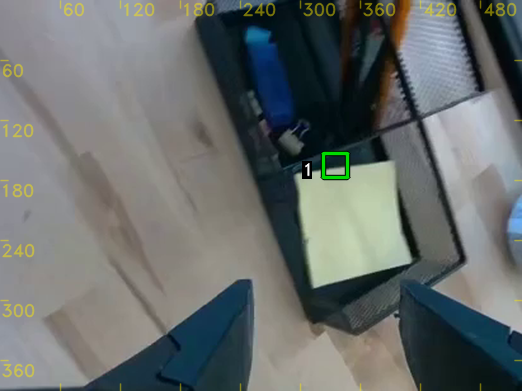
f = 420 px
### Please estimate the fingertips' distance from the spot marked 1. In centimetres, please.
approximately 19.3 cm

